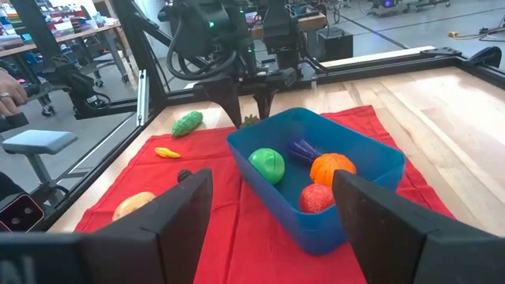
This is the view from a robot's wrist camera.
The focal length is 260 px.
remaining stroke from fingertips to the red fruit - 12.8 centimetres
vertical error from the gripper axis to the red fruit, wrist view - 9.0 centimetres down
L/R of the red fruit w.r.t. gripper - right
